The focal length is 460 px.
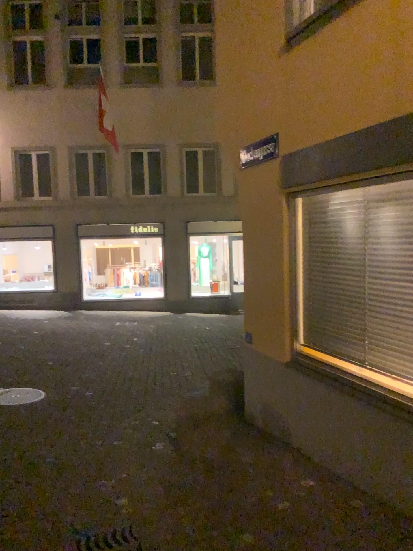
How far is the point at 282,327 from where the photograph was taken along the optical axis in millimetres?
4214

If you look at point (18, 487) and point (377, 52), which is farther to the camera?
point (18, 487)

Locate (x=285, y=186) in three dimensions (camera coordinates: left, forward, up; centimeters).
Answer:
(-70, 408, 79)

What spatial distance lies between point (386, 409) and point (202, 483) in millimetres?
1481

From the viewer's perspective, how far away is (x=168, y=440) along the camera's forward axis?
4.41m

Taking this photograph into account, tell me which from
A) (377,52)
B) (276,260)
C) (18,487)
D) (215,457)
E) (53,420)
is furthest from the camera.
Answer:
(53,420)

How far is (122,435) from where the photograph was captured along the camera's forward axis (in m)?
4.59

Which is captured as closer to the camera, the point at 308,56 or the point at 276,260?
the point at 308,56

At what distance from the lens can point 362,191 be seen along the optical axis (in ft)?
10.5

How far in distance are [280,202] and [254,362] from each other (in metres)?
1.71

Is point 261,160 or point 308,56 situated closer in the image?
point 308,56

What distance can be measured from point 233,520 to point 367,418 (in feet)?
3.70

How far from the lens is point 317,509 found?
10.1 ft

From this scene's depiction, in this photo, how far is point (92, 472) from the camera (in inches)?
151

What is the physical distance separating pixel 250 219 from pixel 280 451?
223 centimetres

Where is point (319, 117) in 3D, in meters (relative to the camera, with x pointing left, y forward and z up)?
(-0.87, 3.52, 1.21)

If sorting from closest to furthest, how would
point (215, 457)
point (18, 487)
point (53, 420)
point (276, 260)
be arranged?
point (18, 487) < point (215, 457) < point (276, 260) < point (53, 420)

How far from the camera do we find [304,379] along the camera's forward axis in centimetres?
392

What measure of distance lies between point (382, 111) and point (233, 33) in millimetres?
2696

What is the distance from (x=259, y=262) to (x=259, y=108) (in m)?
1.50

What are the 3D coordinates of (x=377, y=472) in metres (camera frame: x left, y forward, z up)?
(-1.15, 3.11, -1.32)

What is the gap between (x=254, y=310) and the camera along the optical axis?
15.7 ft

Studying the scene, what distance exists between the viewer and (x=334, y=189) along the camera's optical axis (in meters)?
3.42
